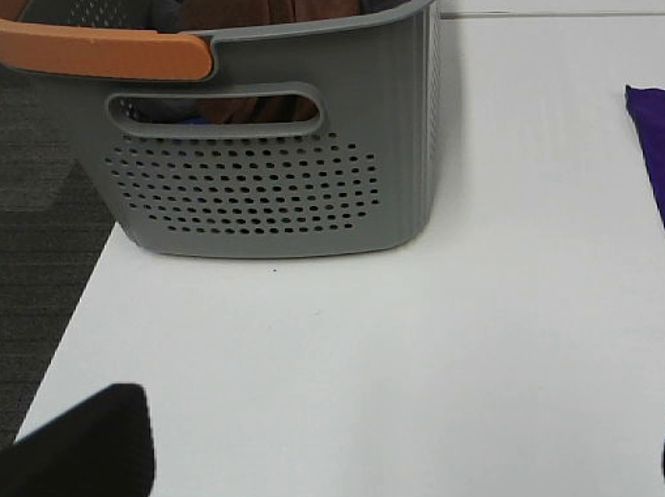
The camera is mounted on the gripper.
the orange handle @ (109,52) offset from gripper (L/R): left: 15.1 centimeters
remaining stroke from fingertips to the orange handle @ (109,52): 25.0 centimeters
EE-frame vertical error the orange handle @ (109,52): up: 5.3 centimeters
